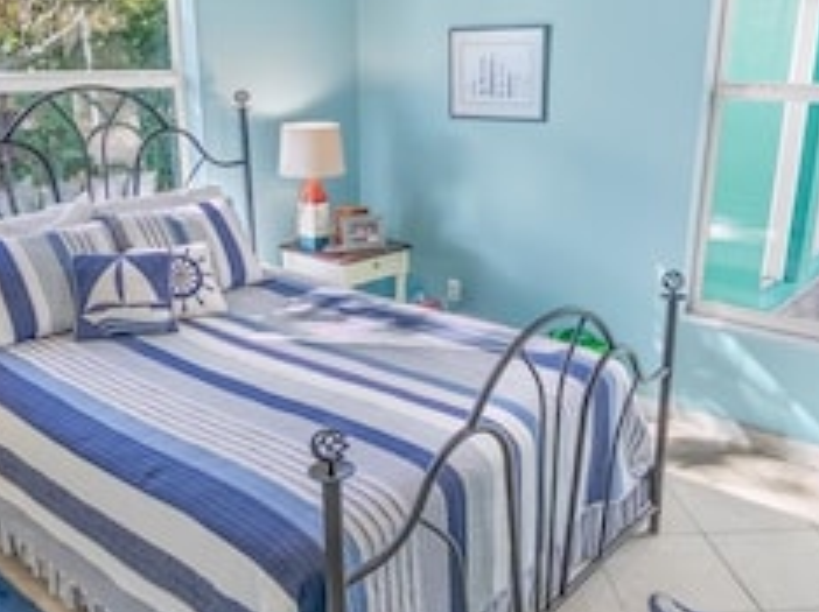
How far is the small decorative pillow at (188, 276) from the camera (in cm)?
286.1
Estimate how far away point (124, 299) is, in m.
2.668
